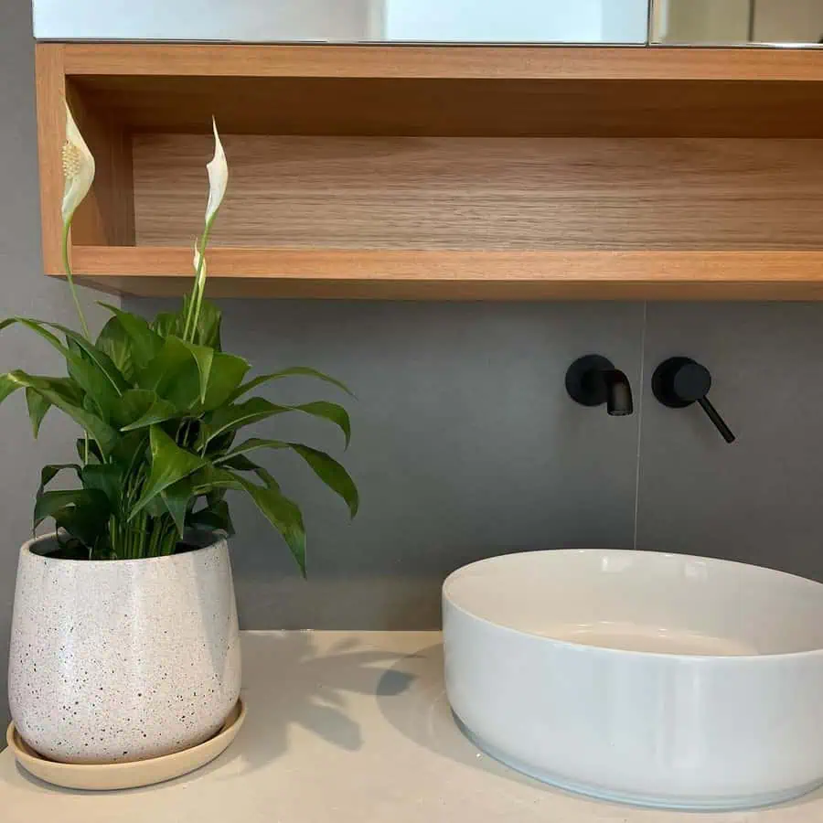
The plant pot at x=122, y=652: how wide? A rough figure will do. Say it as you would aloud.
nineteen centimetres

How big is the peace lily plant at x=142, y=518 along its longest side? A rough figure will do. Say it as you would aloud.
fifty-three centimetres

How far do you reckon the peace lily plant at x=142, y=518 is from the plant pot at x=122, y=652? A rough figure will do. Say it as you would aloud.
eleven centimetres

